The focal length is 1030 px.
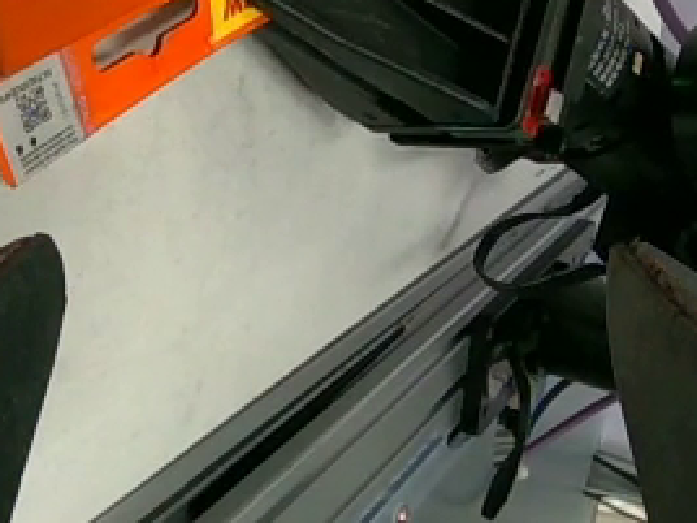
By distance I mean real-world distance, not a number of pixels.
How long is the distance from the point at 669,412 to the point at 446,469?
16.86 inches

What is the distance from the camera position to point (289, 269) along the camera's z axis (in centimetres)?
33.7

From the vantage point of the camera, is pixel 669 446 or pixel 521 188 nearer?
pixel 669 446

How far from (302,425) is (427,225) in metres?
0.100

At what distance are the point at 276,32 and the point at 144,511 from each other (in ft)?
0.462

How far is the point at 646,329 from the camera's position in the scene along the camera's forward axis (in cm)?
13.1

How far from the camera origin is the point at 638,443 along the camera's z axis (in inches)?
5.33

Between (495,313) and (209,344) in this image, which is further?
(495,313)

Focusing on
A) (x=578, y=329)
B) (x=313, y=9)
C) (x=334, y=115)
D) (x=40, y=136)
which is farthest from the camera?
(x=578, y=329)

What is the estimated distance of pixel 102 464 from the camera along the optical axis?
272mm

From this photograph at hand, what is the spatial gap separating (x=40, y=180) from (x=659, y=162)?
224 millimetres

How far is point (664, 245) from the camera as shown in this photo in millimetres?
391

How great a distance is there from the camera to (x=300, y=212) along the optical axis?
33.2cm

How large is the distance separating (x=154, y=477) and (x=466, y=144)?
132mm

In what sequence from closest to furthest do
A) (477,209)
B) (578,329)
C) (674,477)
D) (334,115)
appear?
(674,477) → (334,115) → (477,209) → (578,329)

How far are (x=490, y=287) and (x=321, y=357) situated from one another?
151mm

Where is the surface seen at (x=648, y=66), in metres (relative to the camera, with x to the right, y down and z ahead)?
(0.103, -0.067, 0.342)

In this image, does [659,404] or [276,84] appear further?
[276,84]

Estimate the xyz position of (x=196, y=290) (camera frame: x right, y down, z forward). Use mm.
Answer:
(-42, 7, 291)

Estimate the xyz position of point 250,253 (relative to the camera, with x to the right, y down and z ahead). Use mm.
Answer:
(-29, -3, 312)

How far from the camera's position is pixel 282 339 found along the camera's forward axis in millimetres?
344

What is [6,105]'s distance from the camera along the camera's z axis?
0.612ft

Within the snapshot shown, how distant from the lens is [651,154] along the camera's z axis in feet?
1.171
